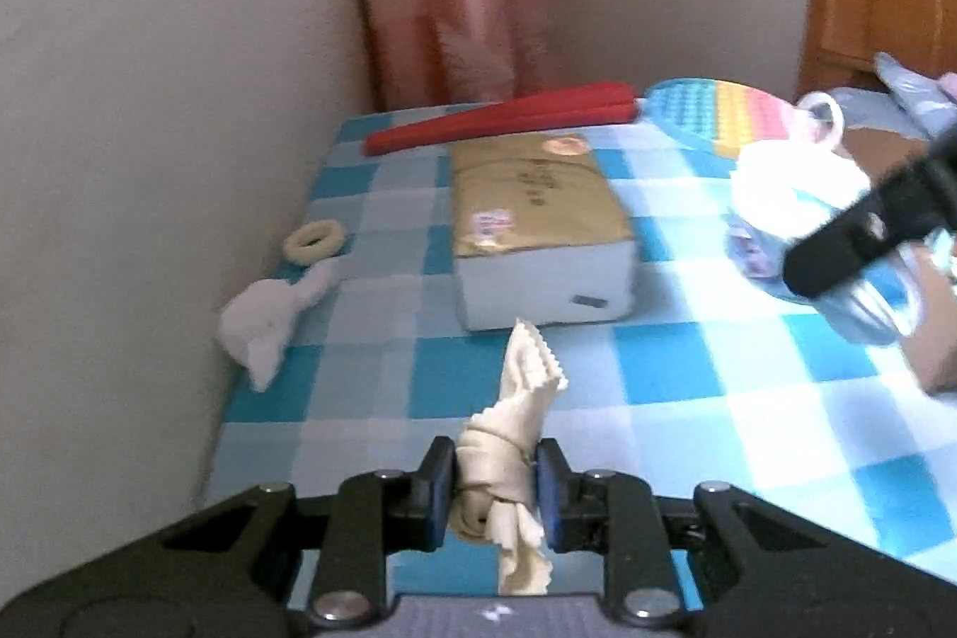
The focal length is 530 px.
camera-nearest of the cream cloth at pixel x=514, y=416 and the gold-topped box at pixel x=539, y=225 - the cream cloth
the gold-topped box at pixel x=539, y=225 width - 3.6 inches
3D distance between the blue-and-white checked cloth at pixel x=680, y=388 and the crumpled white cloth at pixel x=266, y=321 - 9.0 inches
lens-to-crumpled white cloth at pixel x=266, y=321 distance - 10.8 inches
